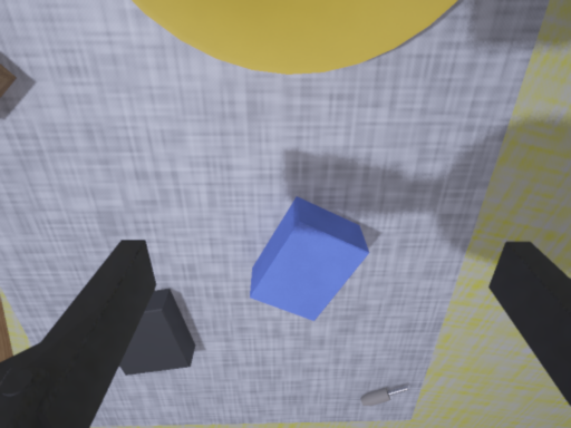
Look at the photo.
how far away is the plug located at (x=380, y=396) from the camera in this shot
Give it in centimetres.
30.9 centimetres

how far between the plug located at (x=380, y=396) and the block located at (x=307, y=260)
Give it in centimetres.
18.1 centimetres

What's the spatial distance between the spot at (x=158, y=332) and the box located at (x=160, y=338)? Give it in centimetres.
0.6 centimetres

